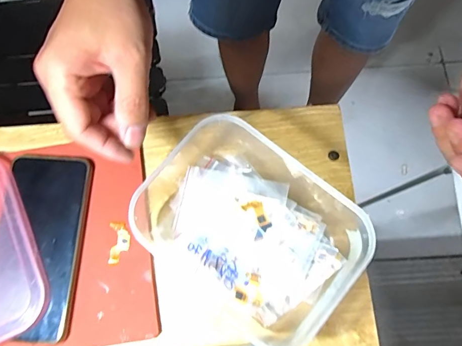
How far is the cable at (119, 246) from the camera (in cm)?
34.8
